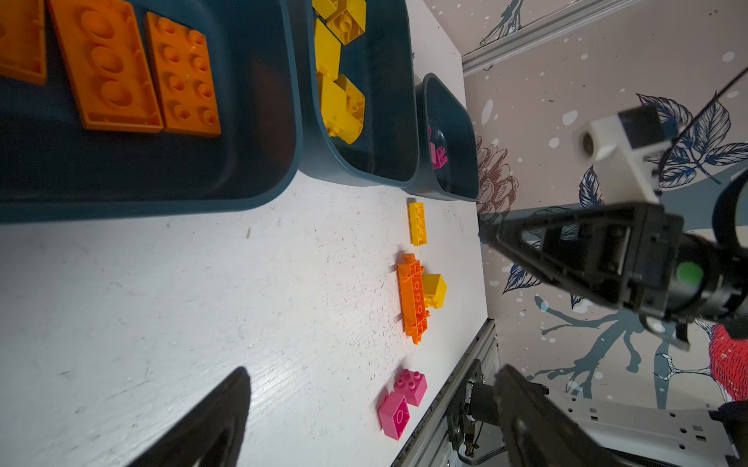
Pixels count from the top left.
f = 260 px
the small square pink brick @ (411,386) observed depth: 13.1 in
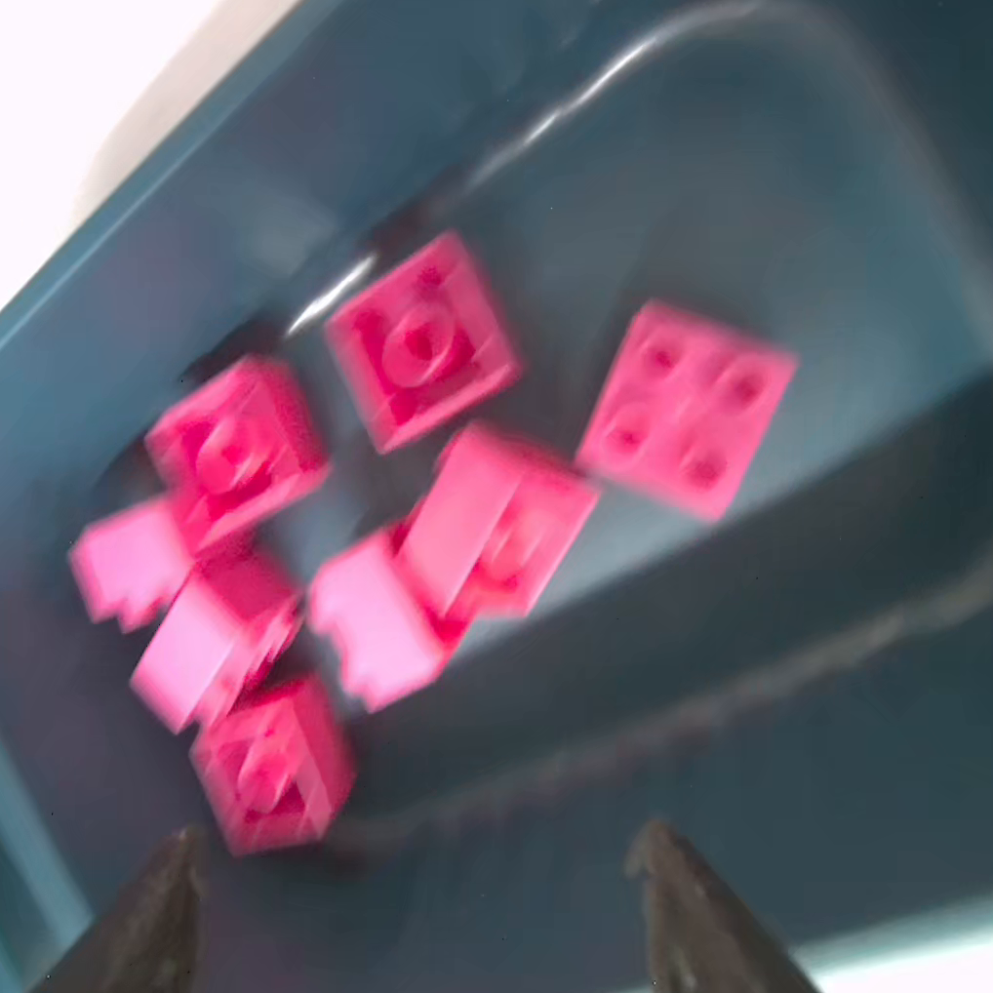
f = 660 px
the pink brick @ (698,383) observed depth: 5.3 in
